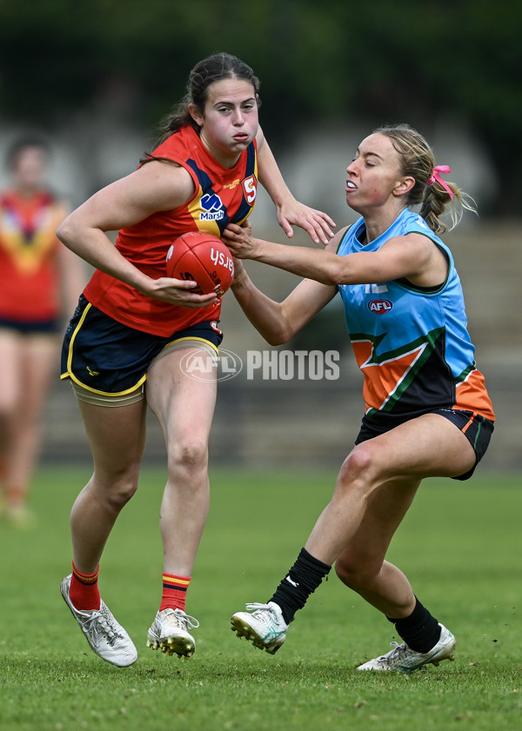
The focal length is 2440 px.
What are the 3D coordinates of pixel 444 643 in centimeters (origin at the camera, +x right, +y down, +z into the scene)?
(81, 124, 1085)

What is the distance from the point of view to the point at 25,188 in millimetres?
21016

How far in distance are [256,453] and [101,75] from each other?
29.8m

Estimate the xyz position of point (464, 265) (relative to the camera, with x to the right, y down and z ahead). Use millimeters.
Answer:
(4129, -2033, 49625)

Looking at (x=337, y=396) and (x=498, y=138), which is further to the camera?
(x=498, y=138)

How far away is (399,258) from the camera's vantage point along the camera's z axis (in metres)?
9.89

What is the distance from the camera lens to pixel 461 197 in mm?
10867

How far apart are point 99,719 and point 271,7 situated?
5443 cm

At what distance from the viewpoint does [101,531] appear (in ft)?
35.2

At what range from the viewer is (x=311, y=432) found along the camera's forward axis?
1448 inches

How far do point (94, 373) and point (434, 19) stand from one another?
177ft

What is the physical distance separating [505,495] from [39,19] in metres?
36.9

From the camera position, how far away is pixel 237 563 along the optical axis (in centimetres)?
1842

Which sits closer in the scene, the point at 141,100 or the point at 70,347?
the point at 70,347

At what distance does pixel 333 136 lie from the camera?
6944 centimetres

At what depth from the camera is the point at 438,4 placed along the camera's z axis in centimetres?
6444

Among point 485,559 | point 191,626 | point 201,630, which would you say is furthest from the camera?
point 485,559

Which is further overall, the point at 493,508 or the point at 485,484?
the point at 485,484

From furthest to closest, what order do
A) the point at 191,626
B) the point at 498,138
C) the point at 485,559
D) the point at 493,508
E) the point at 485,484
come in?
the point at 498,138
the point at 485,484
the point at 493,508
the point at 485,559
the point at 191,626

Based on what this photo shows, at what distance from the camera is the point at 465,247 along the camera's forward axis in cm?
5009

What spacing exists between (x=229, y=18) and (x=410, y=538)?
40.9 meters

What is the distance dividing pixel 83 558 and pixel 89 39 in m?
52.8

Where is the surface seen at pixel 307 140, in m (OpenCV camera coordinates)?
(1.31, -6.35, 68.81)
